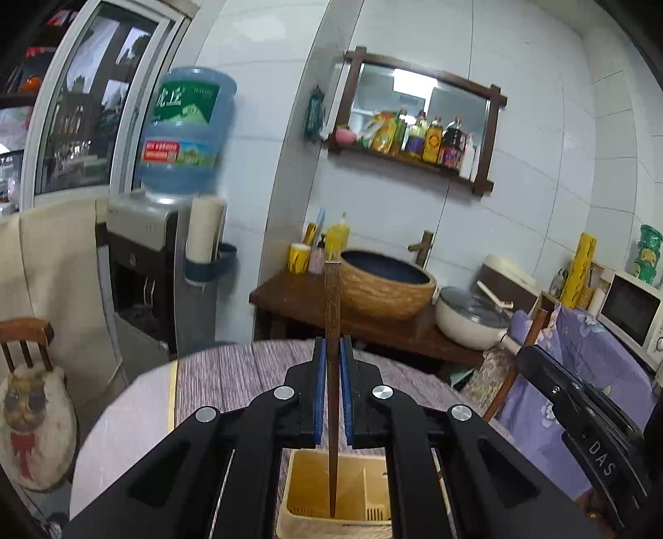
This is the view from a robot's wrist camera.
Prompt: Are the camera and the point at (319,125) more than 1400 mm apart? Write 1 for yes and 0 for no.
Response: 0

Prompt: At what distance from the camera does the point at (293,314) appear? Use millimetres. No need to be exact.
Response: 755

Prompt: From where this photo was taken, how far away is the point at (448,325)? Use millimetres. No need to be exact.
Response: 729

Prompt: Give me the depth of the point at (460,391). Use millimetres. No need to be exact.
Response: 740

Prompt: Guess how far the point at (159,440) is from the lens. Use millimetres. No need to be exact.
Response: 244

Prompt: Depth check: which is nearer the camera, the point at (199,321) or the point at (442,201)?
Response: point at (199,321)

